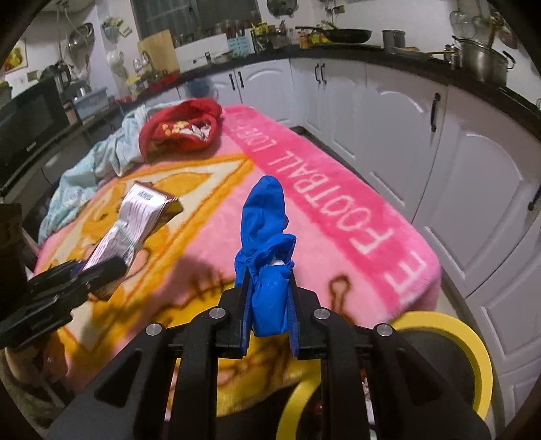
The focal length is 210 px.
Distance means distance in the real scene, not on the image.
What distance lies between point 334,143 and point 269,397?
1282 millimetres

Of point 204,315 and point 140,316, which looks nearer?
point 204,315

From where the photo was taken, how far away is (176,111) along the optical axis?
39.4 cm

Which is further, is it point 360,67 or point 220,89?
point 220,89

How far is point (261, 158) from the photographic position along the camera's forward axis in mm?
361

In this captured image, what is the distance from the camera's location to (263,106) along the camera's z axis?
137.0 cm

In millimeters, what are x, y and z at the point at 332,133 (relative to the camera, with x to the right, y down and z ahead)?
(387, -536, 1129)

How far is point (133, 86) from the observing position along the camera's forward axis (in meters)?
1.267

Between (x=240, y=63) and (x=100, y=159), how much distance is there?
46.72 inches

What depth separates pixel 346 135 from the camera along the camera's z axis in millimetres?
996

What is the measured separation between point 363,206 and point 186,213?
0.247 meters

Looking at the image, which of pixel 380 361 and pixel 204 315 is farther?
pixel 204 315

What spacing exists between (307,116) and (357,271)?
145.0 cm

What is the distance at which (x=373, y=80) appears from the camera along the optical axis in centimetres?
59.6

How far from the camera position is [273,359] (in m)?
0.143

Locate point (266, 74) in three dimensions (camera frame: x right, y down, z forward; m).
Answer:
(-0.017, -1.050, 1.212)

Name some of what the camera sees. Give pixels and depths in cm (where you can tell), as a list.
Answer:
- yellow-rimmed bin [473,342]
- blue wad [267,257]: 11.0 cm

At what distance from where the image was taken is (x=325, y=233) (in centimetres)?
22.4
